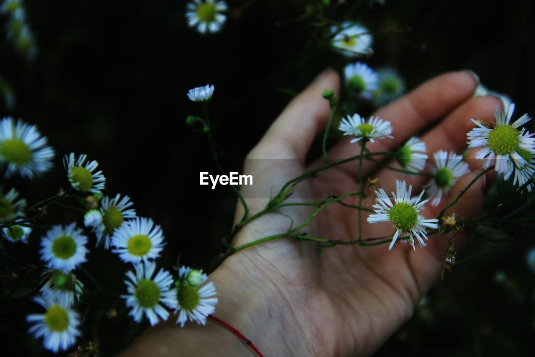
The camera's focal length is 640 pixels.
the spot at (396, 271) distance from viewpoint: 39.7 centimeters
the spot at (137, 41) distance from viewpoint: 47.4 centimeters
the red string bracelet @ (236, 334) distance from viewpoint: 31.5 centimeters
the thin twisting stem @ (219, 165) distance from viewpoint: 33.0 centimeters
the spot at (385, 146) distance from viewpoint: 43.2 centimeters
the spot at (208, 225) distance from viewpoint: 46.7 centimeters
